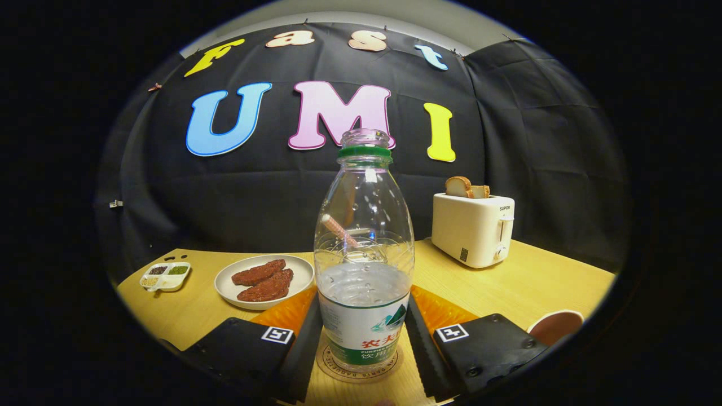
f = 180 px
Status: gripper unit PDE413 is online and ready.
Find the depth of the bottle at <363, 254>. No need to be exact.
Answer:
The photo places the bottle at <363, 254> at a depth of 9 cm.
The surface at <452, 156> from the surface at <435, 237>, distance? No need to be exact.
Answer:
The estimated distance from the surface at <435, 237> to the surface at <452, 156> is 43 cm.
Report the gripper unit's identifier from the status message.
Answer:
The gripper unit's identifier is PDE413.
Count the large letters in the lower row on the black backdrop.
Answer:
There are three letters in the lower row.
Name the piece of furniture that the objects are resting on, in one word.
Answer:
Table
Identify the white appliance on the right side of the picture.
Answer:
It is a toaster.
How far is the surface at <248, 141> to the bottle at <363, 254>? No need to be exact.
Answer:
A straight line from the surface at <248, 141> to the bottle at <363, 254> would be 55 cm long.
